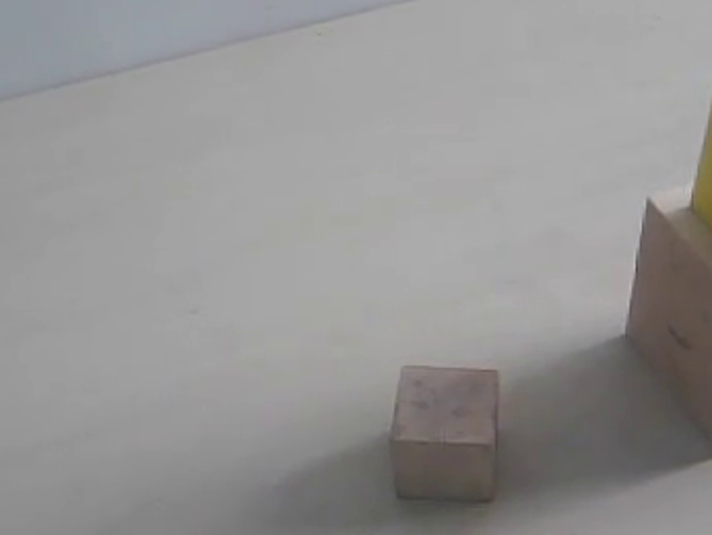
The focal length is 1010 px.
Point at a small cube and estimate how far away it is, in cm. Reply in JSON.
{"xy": [444, 414], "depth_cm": 39.4}
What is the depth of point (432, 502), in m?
0.414
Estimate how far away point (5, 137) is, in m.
0.598
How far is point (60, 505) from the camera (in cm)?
42.2
